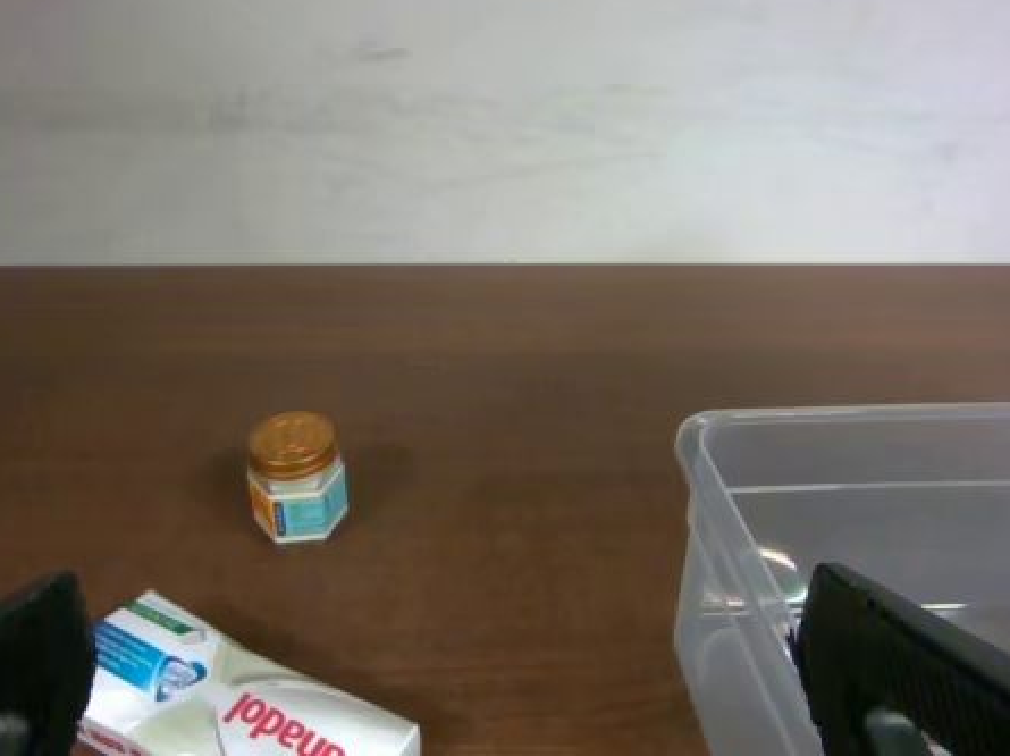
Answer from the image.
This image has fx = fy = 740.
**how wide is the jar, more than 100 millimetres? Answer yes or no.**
No

